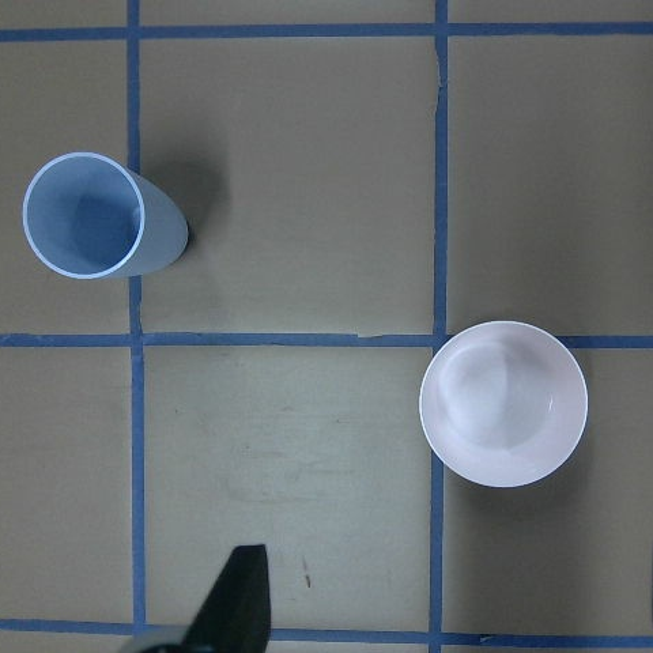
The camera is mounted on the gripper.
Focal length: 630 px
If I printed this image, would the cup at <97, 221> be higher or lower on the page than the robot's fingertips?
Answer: Higher
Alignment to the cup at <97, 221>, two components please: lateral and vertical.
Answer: 9.7 in to the left and 4.0 in up
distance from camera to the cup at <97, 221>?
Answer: About 18.5 in
